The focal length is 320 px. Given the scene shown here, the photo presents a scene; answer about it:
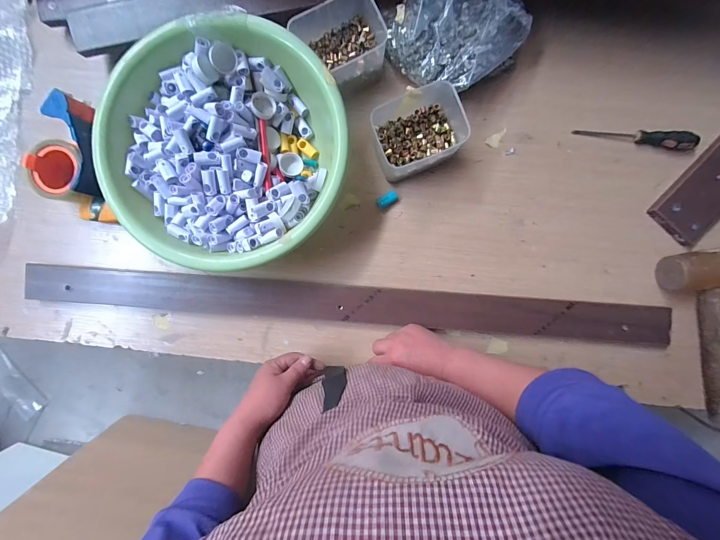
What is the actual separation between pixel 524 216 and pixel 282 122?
42.1 centimetres

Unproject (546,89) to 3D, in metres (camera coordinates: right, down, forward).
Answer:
(0.315, -0.305, 0.538)

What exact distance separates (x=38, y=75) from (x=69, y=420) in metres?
1.38

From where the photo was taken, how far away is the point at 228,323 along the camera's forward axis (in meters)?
0.54

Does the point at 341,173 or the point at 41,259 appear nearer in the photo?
the point at 341,173

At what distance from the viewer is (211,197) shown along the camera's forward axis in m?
0.46

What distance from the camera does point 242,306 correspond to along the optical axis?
0.54 meters

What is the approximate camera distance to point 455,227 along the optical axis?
529 mm

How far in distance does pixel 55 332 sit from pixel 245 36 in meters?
0.57

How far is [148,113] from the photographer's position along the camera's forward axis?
468 millimetres

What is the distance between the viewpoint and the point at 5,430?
4.332 ft

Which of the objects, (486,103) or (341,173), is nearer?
(341,173)

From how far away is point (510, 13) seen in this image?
0.43 meters

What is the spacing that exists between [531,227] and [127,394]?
5.146ft

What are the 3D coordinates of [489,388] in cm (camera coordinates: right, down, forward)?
(16.0, 14.7, 39.2)

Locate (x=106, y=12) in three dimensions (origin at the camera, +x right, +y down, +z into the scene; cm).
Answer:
(-38.8, -39.5, 48.7)

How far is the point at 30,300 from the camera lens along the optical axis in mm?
544

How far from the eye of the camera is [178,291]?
51.8 cm

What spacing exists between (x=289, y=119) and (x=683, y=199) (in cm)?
64.4

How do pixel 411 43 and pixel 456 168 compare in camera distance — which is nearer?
pixel 411 43

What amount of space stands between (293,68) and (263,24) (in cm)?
6.1
